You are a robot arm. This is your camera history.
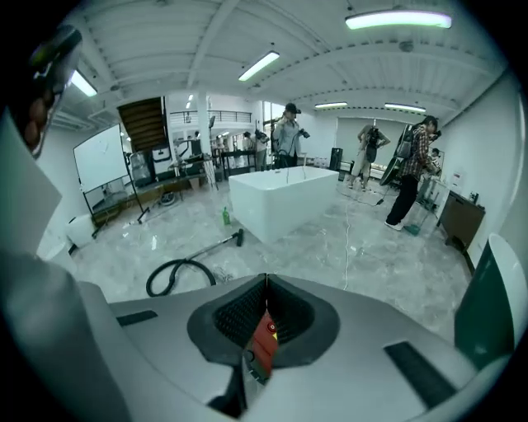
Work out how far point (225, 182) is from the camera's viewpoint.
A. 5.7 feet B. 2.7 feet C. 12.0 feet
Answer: C. 12.0 feet
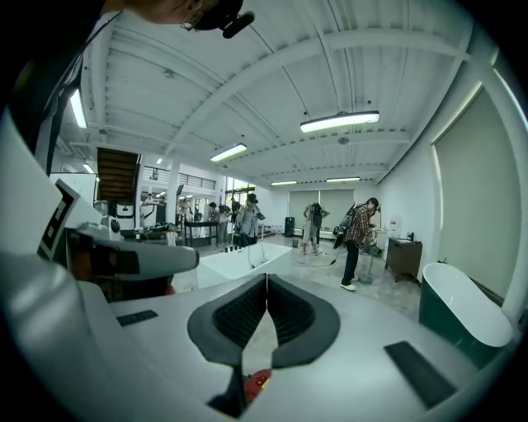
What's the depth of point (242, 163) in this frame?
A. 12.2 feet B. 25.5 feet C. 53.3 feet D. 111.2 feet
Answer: A. 12.2 feet
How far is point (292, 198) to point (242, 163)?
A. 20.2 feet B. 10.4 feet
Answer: B. 10.4 feet
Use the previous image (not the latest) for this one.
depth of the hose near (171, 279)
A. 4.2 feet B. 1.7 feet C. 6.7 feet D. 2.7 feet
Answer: D. 2.7 feet
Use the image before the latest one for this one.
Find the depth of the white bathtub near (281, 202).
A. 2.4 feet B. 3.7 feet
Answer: B. 3.7 feet
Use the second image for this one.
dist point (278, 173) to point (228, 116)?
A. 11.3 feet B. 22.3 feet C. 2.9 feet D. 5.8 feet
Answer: A. 11.3 feet
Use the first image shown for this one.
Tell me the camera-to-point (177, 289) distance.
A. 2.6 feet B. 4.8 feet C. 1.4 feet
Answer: A. 2.6 feet
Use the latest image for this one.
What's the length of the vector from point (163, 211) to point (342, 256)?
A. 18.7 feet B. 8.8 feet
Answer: A. 18.7 feet
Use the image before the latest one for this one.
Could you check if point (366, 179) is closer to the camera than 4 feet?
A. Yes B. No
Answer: B. No
